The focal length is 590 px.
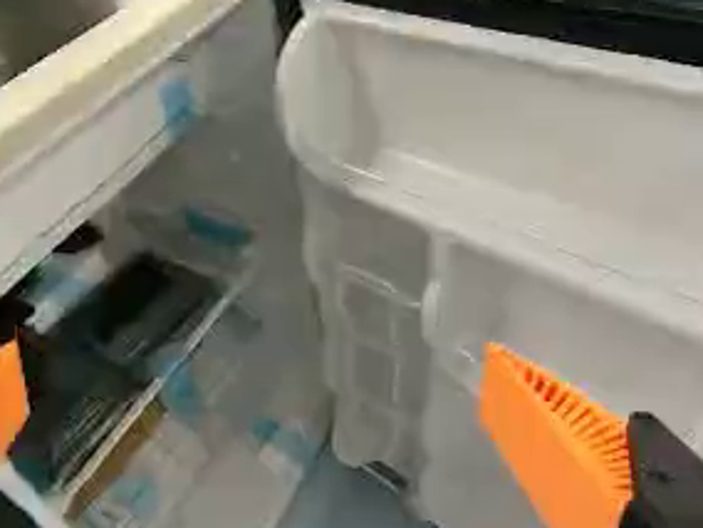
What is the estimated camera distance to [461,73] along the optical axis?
45.7 cm

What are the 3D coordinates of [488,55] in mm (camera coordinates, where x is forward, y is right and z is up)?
(434, 96, 149)

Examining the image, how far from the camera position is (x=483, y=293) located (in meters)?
0.541

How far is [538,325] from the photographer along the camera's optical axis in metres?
0.539

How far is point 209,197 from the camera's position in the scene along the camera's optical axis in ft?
2.509

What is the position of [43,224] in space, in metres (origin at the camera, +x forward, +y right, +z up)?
(0.449, -0.251, 0.032)

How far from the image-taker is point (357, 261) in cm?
60.9

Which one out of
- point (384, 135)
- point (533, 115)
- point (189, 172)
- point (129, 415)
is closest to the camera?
point (533, 115)

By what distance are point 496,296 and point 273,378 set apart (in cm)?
52.1

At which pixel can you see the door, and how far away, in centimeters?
(568, 204), 47.9 centimeters

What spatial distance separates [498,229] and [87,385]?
1.622 feet

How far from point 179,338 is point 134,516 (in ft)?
0.830

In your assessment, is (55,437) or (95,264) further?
(95,264)

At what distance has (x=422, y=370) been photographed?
656 millimetres

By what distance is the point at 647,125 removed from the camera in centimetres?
40.6

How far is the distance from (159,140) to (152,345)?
0.924 ft

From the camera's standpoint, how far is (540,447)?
0.523 ft

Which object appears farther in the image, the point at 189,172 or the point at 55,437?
the point at 189,172
